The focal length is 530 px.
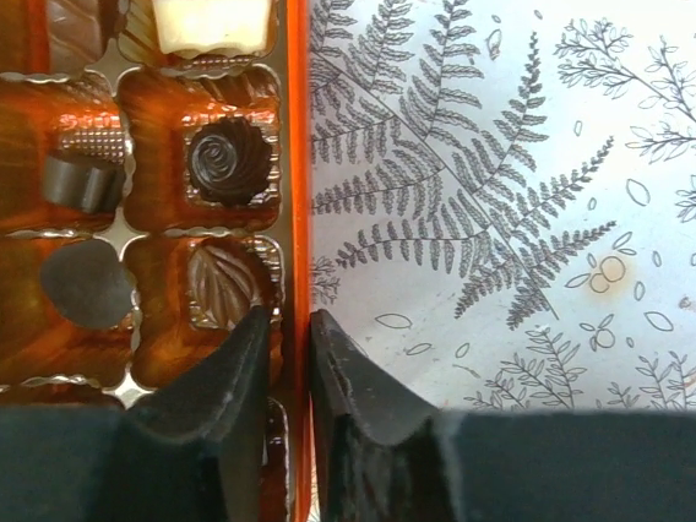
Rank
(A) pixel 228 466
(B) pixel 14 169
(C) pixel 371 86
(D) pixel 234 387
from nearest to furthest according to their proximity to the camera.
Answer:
(A) pixel 228 466, (D) pixel 234 387, (B) pixel 14 169, (C) pixel 371 86

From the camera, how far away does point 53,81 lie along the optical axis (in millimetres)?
141

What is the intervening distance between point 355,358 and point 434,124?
0.106 meters

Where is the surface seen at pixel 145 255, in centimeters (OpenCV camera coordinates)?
(-5.9, -0.2, 14.9)

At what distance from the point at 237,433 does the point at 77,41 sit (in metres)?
0.139

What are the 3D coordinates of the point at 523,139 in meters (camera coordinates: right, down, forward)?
(0.059, -0.041, 0.185)

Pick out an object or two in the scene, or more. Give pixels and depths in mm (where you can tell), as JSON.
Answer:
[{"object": "glossy orange box", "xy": [297, 102]}, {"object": "ridged round chocolate", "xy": [229, 161], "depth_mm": 163}]

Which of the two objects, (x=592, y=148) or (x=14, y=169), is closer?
(x=14, y=169)

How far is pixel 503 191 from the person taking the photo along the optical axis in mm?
187

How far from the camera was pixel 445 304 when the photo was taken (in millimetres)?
191

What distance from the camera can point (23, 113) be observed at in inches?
6.08

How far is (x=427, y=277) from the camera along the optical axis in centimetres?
18.9

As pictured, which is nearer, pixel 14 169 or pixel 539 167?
pixel 14 169

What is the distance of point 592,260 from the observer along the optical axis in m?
0.191

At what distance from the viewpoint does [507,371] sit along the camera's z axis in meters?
0.195

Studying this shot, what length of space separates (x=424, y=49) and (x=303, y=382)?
11.7cm

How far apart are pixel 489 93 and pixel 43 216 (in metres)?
0.151

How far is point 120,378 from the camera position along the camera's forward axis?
0.469 feet
